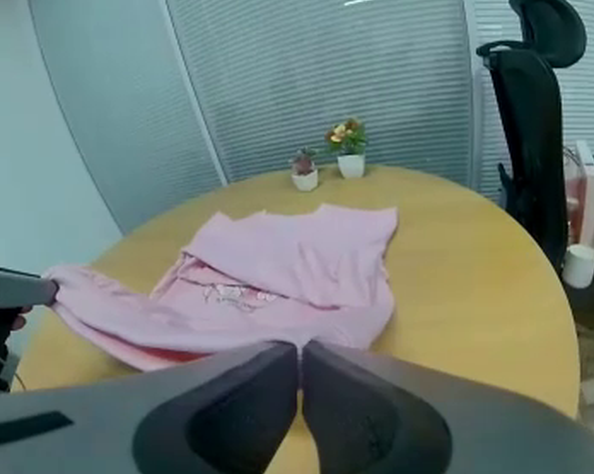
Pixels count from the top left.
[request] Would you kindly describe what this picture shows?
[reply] A pink garment with a printed design lies partly folded on a round wooden table, with a gripper holding one end of it, two small potted plants behind it and a black chair to the right.
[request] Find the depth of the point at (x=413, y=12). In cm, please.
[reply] 62.0cm
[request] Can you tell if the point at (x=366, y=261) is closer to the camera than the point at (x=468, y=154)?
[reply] yes
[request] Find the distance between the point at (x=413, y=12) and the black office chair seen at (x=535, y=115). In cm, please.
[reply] 56.4cm
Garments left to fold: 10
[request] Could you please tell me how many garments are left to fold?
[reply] 10 garments
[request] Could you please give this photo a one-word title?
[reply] Folding
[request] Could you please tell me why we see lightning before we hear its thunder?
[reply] Light travels much faster than sound, so the flash reaches us first.
